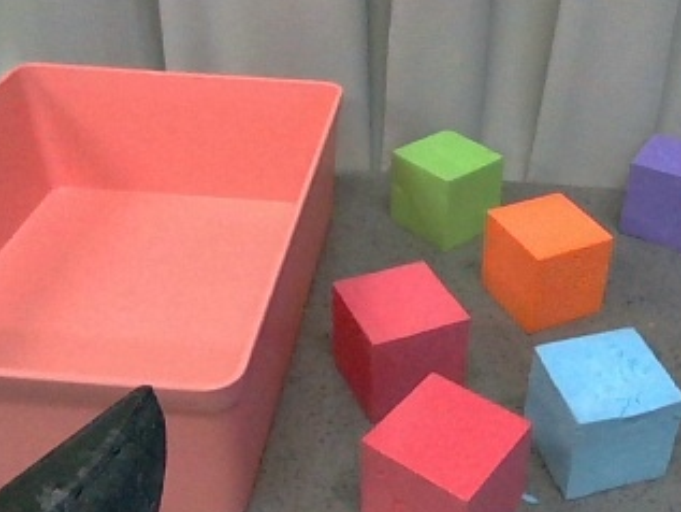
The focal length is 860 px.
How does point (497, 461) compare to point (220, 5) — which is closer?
point (497, 461)

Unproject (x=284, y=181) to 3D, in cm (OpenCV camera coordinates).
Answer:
(-4.2, -5.8, 68.0)

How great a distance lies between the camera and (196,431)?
0.38 m

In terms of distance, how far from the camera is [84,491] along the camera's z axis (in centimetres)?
8.3

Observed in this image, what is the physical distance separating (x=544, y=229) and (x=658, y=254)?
0.13 meters

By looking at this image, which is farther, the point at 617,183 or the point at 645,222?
the point at 617,183

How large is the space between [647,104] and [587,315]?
20.5 centimetres

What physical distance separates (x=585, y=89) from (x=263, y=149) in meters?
0.26

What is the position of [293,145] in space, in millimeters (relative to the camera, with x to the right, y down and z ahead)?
(-35, -84, 663)

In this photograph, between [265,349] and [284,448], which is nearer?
[265,349]

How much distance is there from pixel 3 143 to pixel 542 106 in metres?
0.41

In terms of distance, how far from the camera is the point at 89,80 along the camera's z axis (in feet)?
2.17

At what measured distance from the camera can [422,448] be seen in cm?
39.3

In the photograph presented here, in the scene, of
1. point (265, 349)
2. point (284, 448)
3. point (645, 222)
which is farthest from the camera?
point (645, 222)

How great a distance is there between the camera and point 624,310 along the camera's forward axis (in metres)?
0.57

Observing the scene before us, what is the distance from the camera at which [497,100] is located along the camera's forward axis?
2.335 ft

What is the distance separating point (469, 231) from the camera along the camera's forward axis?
0.64 m

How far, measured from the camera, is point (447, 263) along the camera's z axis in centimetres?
62.3

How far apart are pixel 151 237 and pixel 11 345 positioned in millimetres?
134

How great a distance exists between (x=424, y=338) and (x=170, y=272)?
22.1 cm

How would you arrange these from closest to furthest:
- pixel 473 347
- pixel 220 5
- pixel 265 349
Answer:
pixel 265 349 < pixel 473 347 < pixel 220 5

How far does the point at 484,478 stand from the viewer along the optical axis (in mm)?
377

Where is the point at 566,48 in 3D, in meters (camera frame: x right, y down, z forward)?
(0.175, -0.161, 0.653)
